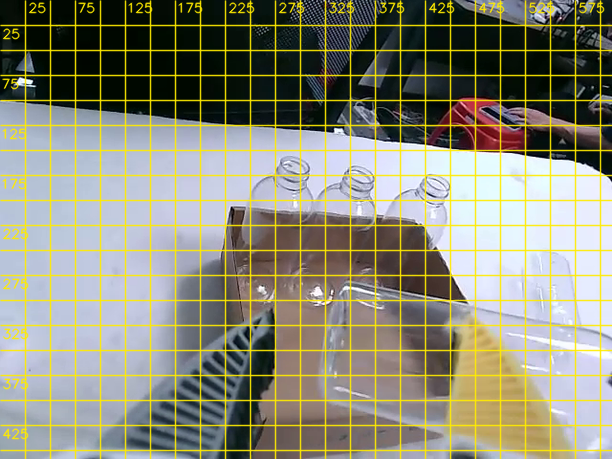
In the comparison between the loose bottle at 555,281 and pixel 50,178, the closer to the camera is pixel 50,178.
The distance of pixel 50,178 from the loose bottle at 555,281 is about 0.476 m.
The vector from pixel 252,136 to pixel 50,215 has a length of 0.218 m.
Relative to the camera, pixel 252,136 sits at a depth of 0.468 m.
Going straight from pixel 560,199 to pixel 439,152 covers 0.175 m.
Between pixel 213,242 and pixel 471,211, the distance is 0.302 m.
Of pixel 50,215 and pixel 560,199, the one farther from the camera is pixel 560,199.
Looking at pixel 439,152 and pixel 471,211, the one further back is pixel 439,152.
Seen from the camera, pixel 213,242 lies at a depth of 0.345 m.
